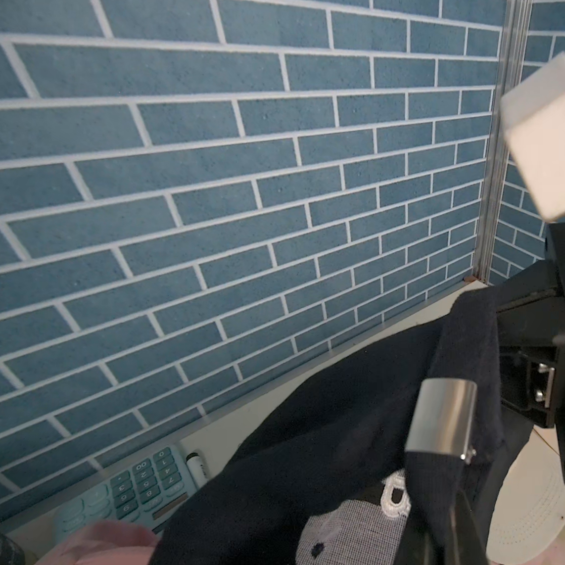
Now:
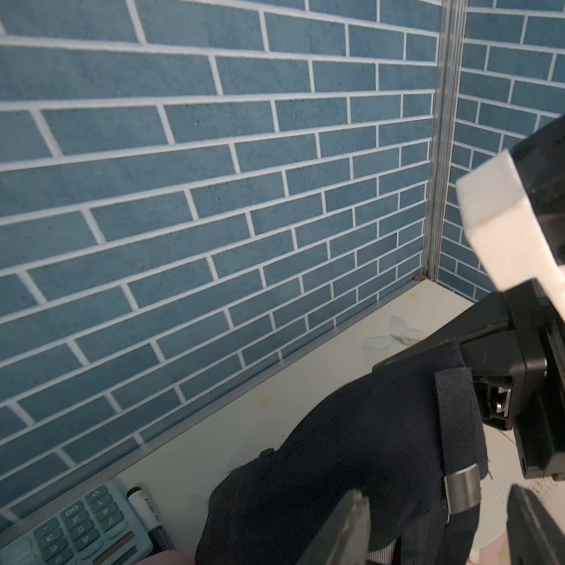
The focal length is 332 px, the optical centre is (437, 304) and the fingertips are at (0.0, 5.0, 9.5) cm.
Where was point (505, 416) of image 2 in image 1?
[546, 406]
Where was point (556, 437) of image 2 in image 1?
out of view
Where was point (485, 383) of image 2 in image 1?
[523, 357]
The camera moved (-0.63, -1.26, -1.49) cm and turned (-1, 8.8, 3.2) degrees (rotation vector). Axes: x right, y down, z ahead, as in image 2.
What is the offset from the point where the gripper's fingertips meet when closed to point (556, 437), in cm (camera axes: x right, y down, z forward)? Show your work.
Match in image 1: out of view, so can't triangulate
Depth ≈ 14.0 cm
Right of the camera ≈ 5.1 cm
Down from the camera ≈ 5.2 cm
From the fingertips = (right, down, depth) - fingertips = (5.1, 5.2, 14.0) - (0.0, 5.0, 9.5) = (5.1, 0.2, 4.5) cm
Between the fingers? no
